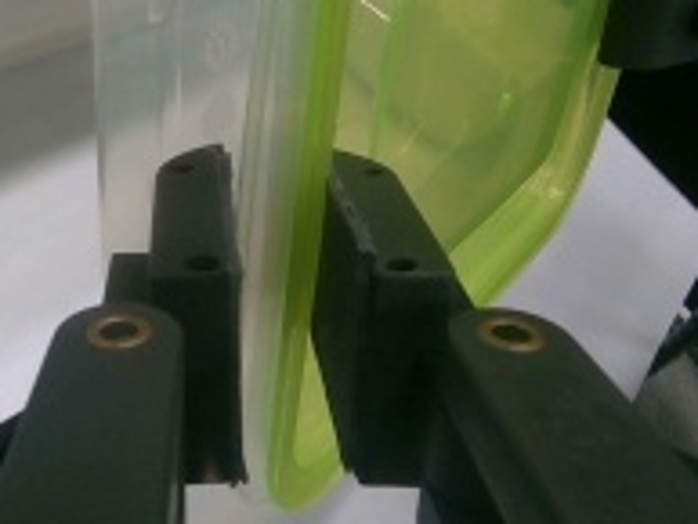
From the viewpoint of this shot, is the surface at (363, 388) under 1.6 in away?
No
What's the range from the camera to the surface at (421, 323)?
8.3 cm
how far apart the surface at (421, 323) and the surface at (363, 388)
1.0 cm
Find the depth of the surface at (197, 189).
9.8 cm
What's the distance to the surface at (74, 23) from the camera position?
32.2 cm
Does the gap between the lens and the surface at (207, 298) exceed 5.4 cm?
Yes
